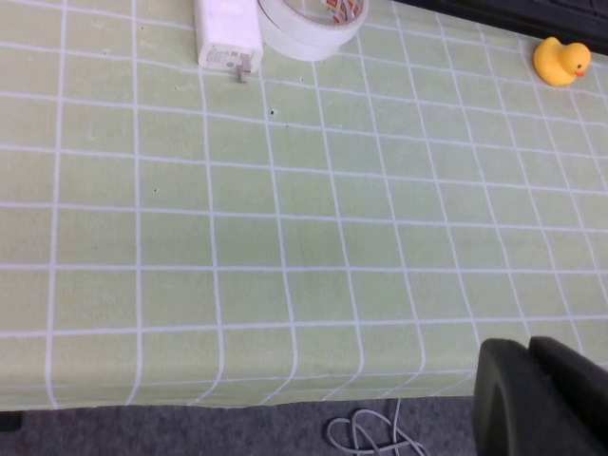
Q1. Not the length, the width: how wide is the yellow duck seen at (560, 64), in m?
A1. 0.049 m, roughly.

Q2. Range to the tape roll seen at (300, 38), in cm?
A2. Maybe 46.3 cm.

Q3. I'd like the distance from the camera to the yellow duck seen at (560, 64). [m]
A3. Estimated at 0.569 m.

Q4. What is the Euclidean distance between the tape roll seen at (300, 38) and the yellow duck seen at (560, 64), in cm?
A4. roughly 27.7 cm

